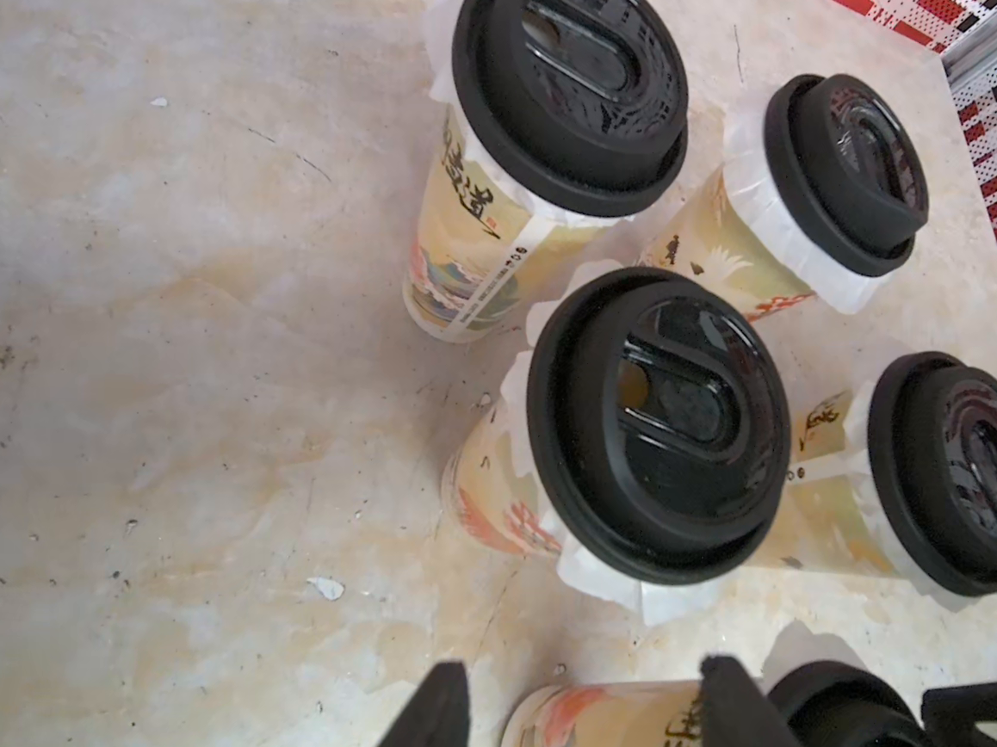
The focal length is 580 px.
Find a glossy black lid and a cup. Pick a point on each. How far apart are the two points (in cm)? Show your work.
Glossy black lid: pixel (845, 167), depth ≈ 22.2 cm
Cup: pixel (800, 225), depth ≈ 23.1 cm
Offset in the image plane ≈ 2.3 cm
Depth offset = 23.1 − 22.2 = 0.9 cm
Distance = √(offset in the image plane² + depth offset²) = √(2.3² + 0.9²) = 2.5 cm
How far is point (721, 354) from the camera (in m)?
0.174
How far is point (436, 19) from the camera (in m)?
0.203
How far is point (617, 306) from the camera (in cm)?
16.0
